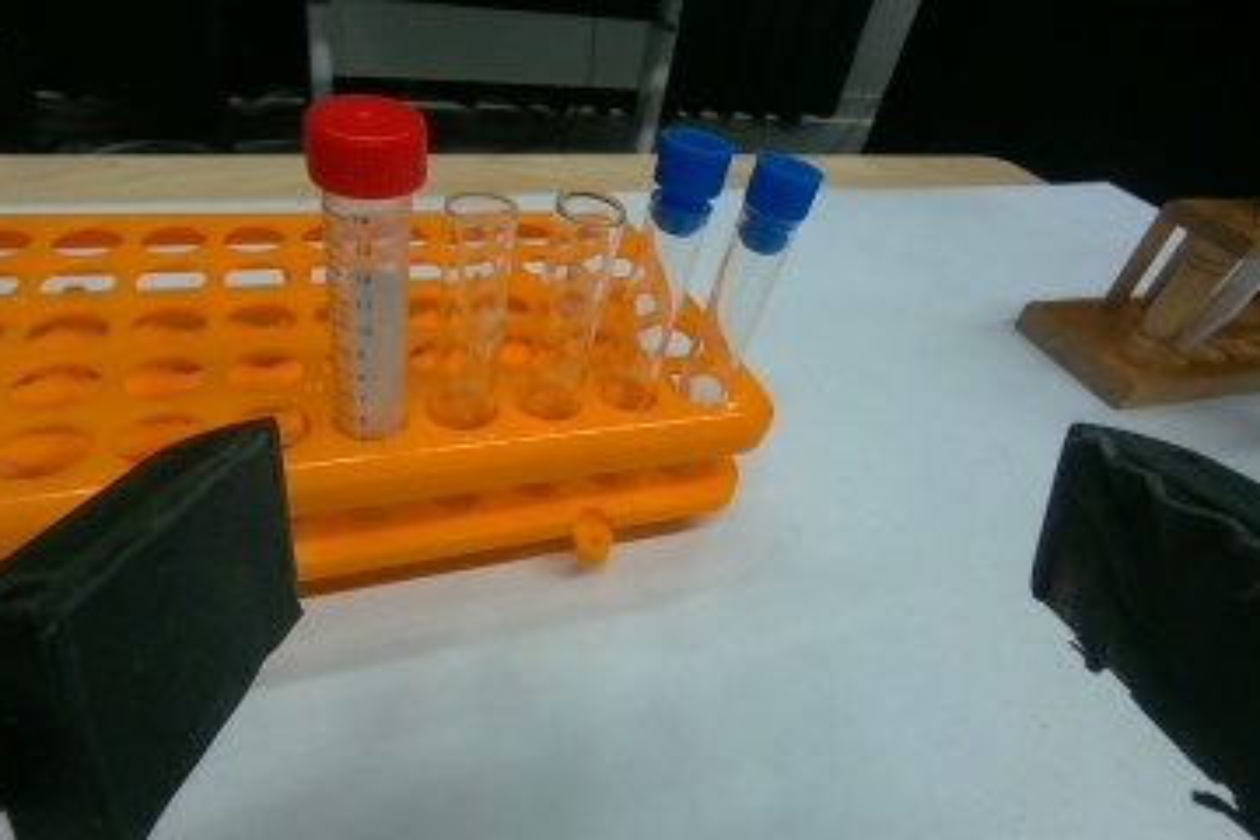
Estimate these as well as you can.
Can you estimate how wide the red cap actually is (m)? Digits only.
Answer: 0.020
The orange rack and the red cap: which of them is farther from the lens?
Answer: orange rack
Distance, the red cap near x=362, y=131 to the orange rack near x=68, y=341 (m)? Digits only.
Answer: 0.117
